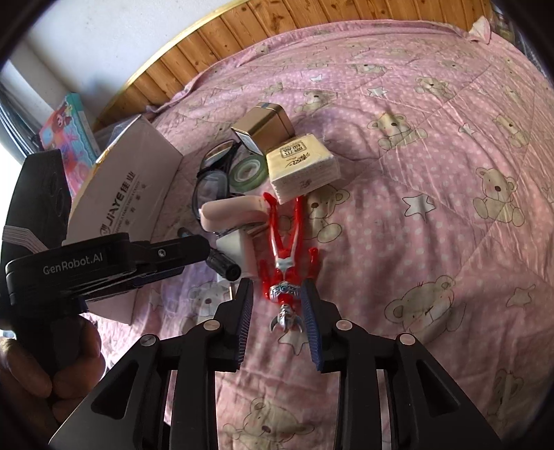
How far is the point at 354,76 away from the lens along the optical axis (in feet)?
0.84

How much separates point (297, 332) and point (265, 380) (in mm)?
45

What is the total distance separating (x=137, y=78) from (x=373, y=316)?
3.230 ft

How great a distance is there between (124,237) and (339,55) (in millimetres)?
493

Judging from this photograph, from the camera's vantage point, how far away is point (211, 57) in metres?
0.51

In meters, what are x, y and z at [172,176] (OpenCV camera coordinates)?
(-0.176, -0.092, 0.334)

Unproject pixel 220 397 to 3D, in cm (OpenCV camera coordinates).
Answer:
(-4.4, 13.8, 13.0)

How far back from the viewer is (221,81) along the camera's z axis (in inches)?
19.75

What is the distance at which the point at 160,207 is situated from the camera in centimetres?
30.4

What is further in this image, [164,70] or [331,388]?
[164,70]

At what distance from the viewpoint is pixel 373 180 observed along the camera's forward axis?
0.17 m

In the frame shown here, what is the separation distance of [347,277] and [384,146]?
133 millimetres

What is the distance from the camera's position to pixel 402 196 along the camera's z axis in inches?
5.81

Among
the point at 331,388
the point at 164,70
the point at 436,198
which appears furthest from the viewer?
the point at 164,70

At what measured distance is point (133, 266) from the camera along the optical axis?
0.09 metres

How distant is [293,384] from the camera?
0.385 ft

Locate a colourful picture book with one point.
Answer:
(69, 131)

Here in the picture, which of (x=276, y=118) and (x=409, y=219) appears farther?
(x=276, y=118)
